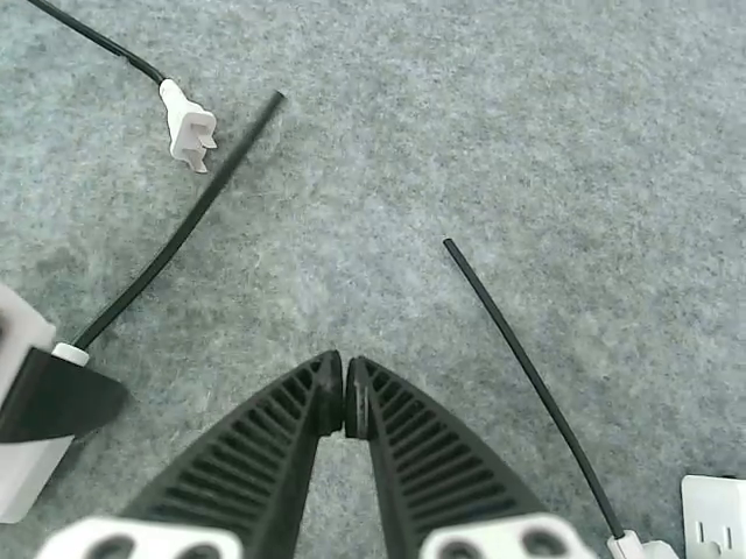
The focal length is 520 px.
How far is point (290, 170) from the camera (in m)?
0.24
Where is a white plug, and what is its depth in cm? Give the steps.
Pixel: (190, 122)
Edge pixels: (169, 128), (215, 120)
Size in the image = sqrt((215 - 169)**2 + (128 - 120)**2) = 47 px
Physical size ~ 1.9 cm
Distance from the camera = focal length * physical size / size in the image = 520 * 1.9 / 47 = 21.0 cm
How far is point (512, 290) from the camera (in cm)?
23.3
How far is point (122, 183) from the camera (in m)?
0.23
